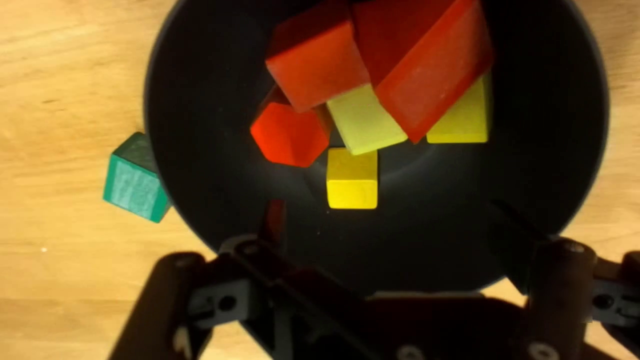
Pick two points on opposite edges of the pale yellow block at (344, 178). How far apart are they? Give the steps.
Physical size: about 2.7 cm
Endpoints: (326, 178), (377, 178)
Size in the image = 377 - 326 = 51 px
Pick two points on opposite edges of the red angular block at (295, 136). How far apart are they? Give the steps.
Physical size: about 3.6 cm
Endpoints: (258, 116), (322, 152)
Size in the image = sqrt((322 - 258)^2 + (152 - 116)^2) = 73 px
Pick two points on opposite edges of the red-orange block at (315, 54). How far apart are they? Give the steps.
Physical size: about 3.5 cm
Endpoints: (272, 75), (354, 37)
Size in the image = sqrt((354 - 272)^2 + (75 - 37)^2) = 90 px
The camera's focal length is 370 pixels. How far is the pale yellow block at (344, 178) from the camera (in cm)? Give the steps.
Depth = focal length * physical size / size in the image = 370 * 2.7 / 51 = 19.6 cm
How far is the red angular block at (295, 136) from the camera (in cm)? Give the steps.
Depth = focal length * physical size / size in the image = 370 * 3.6 / 73 = 18.2 cm
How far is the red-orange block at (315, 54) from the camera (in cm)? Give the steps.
Depth = focal length * physical size / size in the image = 370 * 3.5 / 90 = 14.4 cm
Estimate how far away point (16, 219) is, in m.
0.297
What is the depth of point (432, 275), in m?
0.187
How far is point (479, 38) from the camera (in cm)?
13.4
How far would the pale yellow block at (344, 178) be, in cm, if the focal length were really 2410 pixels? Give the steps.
Depth = focal length * physical size / size in the image = 2410 * 2.7 / 51 = 127.6 cm
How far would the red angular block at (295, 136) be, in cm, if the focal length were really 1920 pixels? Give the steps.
Depth = focal length * physical size / size in the image = 1920 * 3.6 / 73 = 94.7 cm
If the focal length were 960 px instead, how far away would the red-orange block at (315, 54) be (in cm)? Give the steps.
Depth = focal length * physical size / size in the image = 960 * 3.5 / 90 = 37.3 cm
